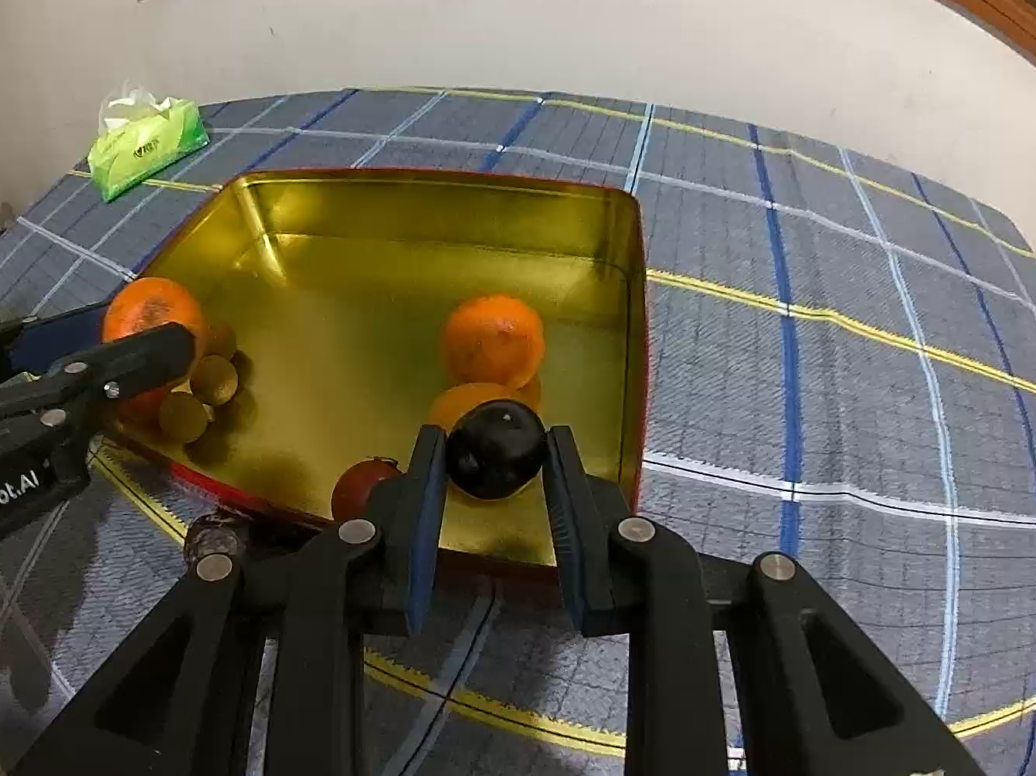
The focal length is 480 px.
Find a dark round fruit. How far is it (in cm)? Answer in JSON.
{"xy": [497, 449], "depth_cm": 10.7}
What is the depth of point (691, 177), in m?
0.322
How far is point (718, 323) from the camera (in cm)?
22.2
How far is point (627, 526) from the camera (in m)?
0.076
